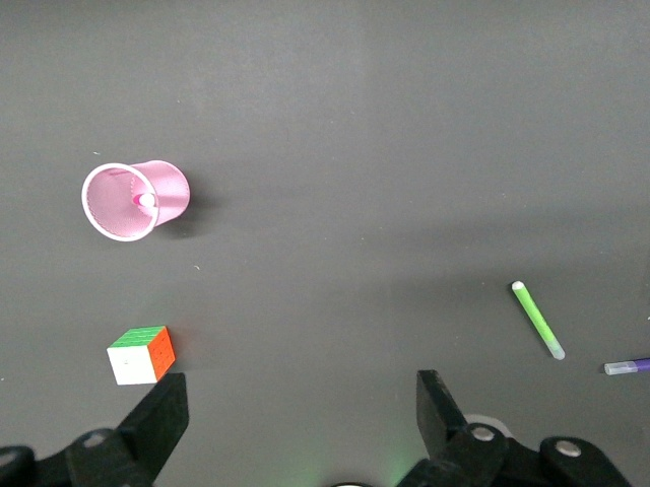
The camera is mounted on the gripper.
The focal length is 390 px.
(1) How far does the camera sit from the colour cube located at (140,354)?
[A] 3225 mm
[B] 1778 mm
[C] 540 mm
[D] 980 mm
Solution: C
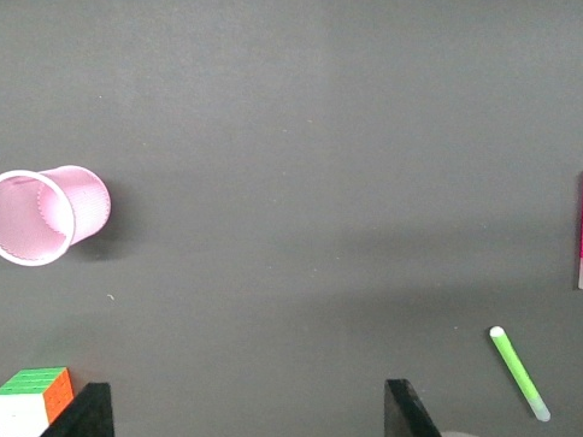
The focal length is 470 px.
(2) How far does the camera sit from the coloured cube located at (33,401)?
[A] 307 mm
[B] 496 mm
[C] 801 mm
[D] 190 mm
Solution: B
